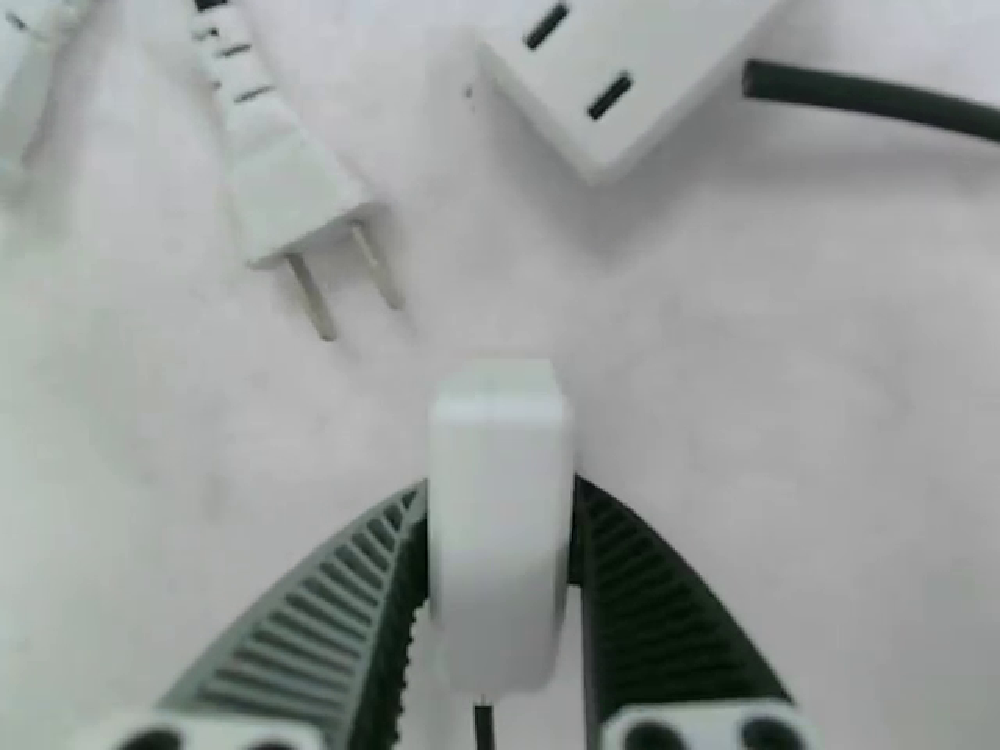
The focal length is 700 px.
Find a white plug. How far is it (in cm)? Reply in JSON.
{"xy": [36, 27], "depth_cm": 12.3}
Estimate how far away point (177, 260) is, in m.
0.134
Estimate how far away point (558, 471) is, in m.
0.102
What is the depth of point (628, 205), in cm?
12.5
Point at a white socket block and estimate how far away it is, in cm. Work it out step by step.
Location: (502, 414)
Endpoints: (428, 528), (568, 531)
Span in the image = √((568 - 428)² + (531 - 528)²) = 140 px
True span ≈ 2.1 cm
Depth = focal length × true span / span in the image = 700 × 2.1 / 140 = 10.5 cm
